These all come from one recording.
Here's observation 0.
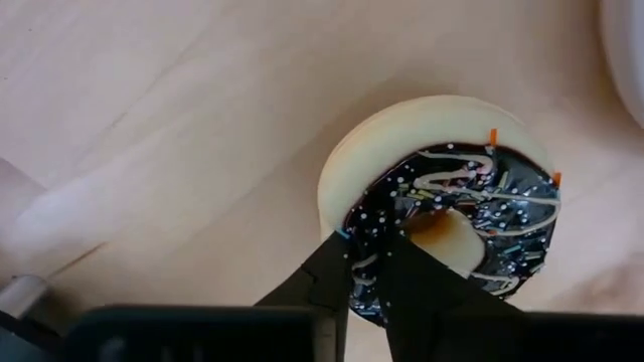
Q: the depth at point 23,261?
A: Approximately 12.9 cm.
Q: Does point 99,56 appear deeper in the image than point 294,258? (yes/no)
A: no
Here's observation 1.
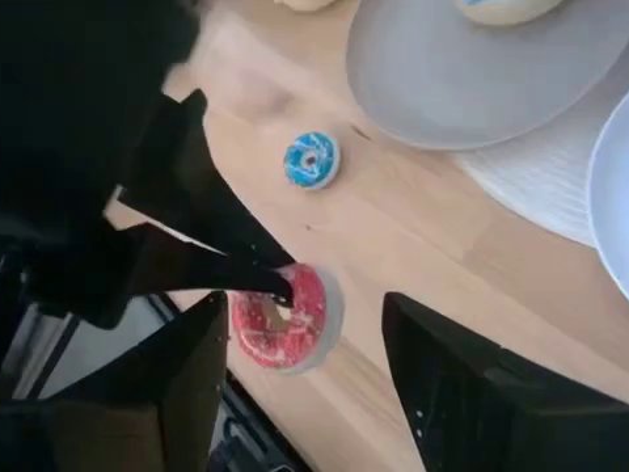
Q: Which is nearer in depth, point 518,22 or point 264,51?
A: Point 518,22 is closer.
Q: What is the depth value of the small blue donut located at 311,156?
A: Looks like 35.5 cm.
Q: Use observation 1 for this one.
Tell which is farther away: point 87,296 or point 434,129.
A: It's point 434,129.
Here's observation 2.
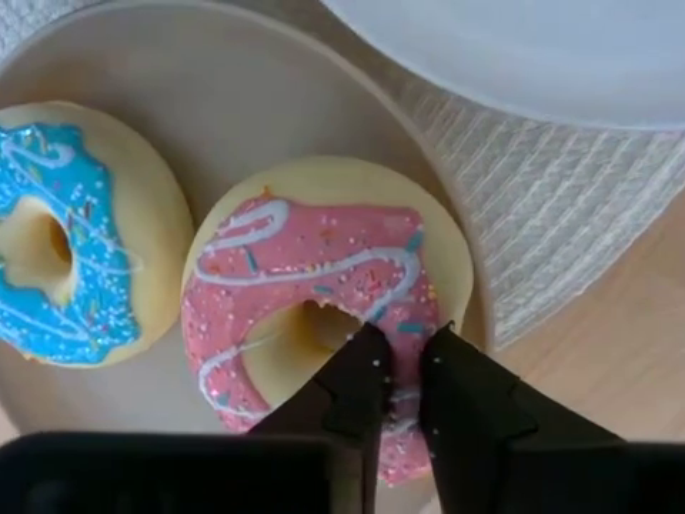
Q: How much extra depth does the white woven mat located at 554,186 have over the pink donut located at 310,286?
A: About 2.5 cm.
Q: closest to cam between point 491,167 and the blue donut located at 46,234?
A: point 491,167
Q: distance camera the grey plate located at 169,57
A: It's roughly 13.3 cm from the lens.
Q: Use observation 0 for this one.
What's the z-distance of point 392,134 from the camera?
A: Around 9.1 cm.
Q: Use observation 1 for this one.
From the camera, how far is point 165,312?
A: I'd say 42.3 cm.
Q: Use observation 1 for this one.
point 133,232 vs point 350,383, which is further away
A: Point 350,383 is the farther one.
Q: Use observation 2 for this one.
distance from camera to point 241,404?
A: It's roughly 10.6 cm from the lens.
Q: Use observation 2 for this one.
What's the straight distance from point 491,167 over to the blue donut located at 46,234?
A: About 13.8 cm.
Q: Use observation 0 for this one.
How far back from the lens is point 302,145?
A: Depth: 11.8 cm.
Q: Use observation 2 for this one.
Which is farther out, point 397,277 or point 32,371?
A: Looks like point 32,371.
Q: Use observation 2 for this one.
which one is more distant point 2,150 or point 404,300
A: It's point 2,150.
